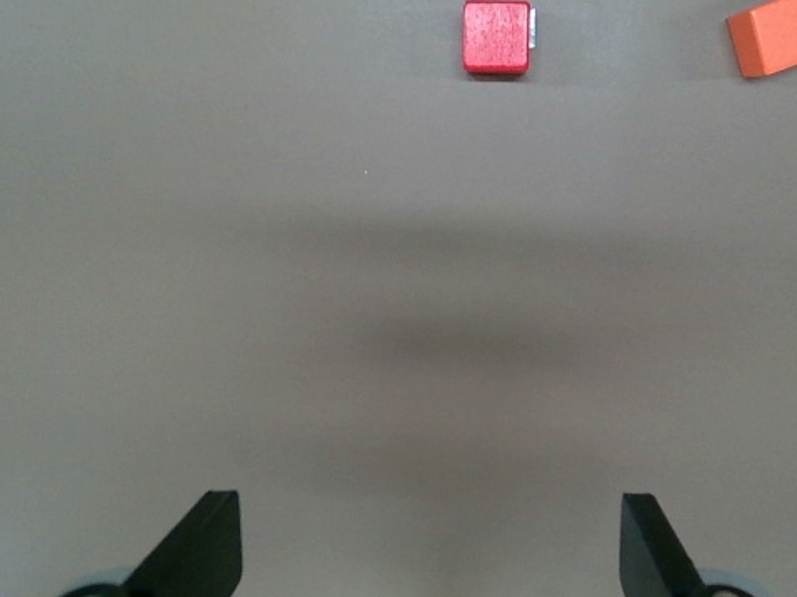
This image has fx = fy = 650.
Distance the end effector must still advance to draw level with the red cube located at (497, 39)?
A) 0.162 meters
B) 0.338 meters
B
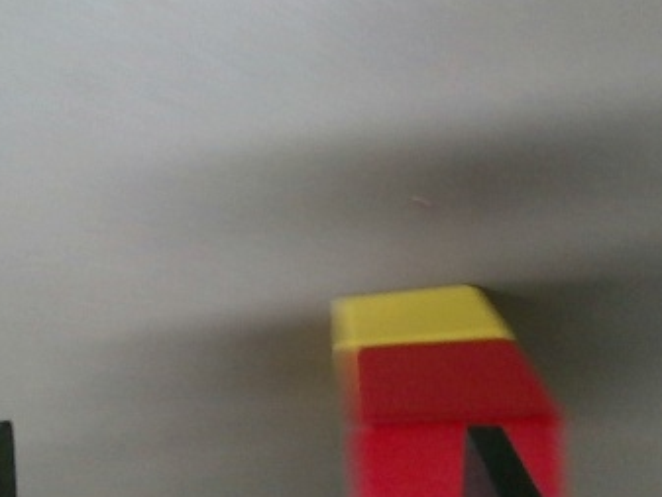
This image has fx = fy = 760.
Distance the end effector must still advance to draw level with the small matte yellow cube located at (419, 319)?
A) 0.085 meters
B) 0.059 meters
A
